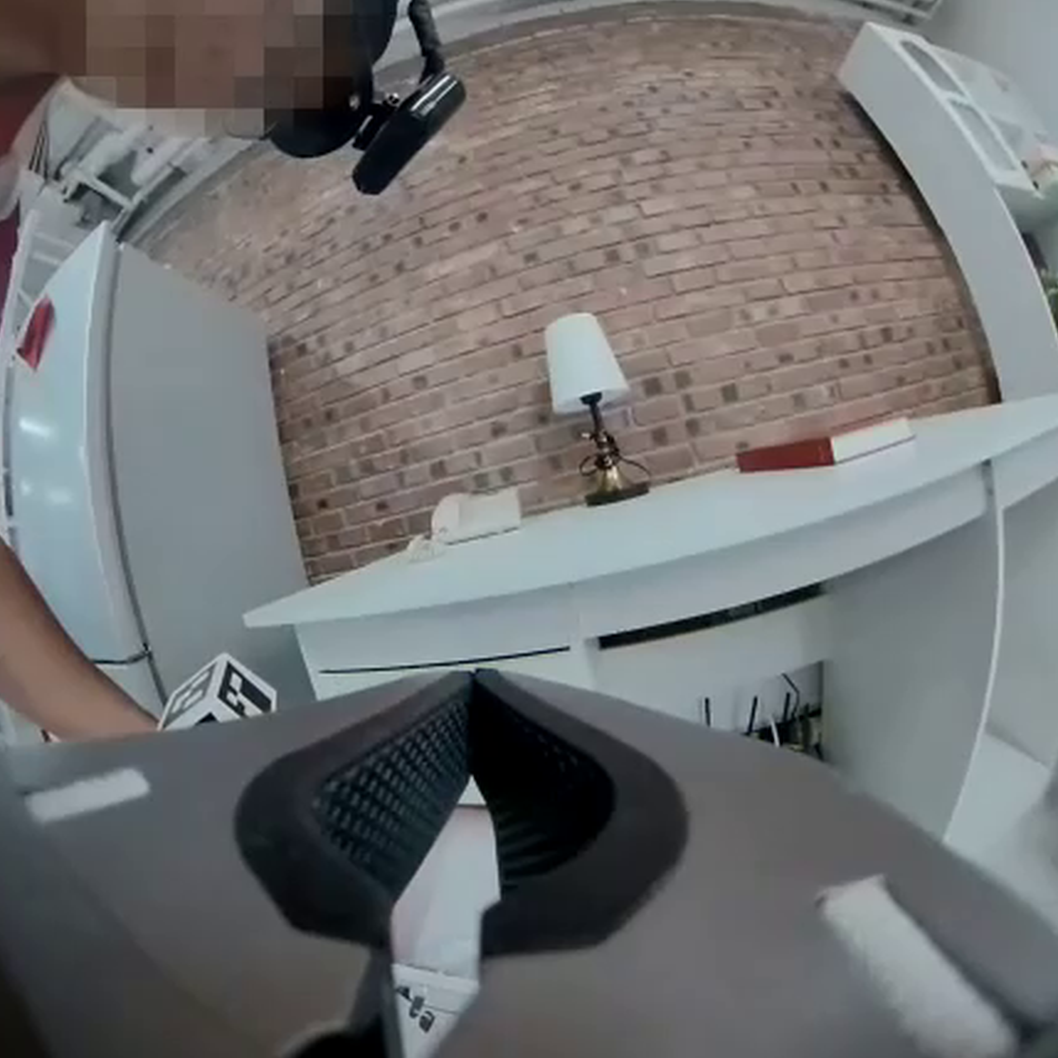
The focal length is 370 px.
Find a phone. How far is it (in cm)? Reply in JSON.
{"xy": [474, 519], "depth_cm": 69.1}
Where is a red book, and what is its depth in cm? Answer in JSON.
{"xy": [822, 450], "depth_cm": 36.9}
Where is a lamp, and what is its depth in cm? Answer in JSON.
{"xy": [585, 381], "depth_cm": 67.1}
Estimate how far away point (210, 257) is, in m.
1.125
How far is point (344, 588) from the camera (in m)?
0.443
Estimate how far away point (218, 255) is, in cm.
111.3
